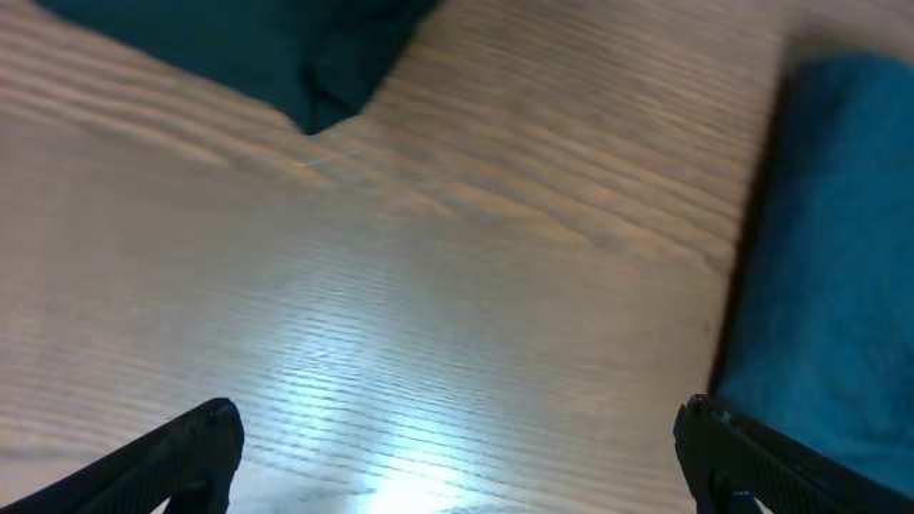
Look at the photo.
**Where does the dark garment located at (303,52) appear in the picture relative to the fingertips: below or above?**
In the picture, the dark garment located at (303,52) is above the fingertips.

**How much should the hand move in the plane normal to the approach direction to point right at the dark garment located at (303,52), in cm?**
Move the gripper 7.4 centimetres left and 6.3 centimetres up.

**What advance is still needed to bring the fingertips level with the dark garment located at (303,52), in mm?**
Around 170 millimetres to go.

